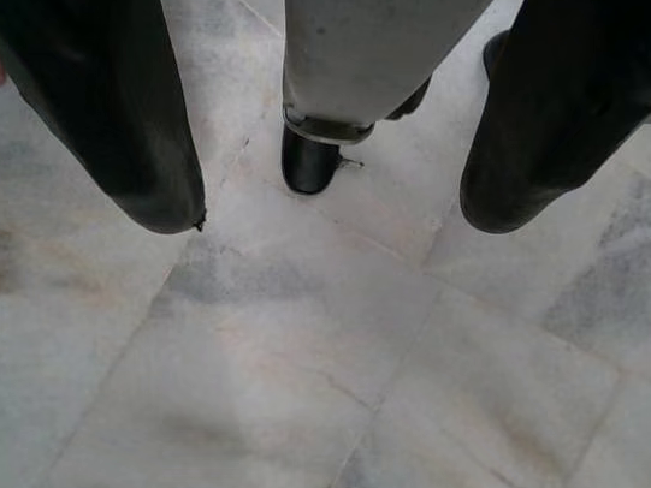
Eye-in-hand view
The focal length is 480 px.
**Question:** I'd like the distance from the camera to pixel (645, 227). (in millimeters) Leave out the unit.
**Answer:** 655

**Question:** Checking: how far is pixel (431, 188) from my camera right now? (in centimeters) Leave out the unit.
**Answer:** 63.6

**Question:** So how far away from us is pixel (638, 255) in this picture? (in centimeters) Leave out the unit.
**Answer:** 65.4

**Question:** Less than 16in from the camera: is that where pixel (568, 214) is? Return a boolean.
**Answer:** false

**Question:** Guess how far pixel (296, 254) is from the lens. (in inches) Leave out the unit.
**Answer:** 24.6

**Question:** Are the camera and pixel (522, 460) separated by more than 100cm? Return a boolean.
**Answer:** false

